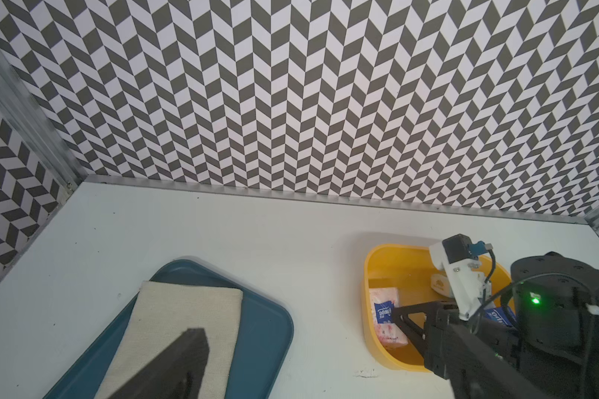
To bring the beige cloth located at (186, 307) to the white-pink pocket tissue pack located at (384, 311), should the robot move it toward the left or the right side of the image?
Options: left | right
right

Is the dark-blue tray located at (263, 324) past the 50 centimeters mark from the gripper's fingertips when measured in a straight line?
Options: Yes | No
No

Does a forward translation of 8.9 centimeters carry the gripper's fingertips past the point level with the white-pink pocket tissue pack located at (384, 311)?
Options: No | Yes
No

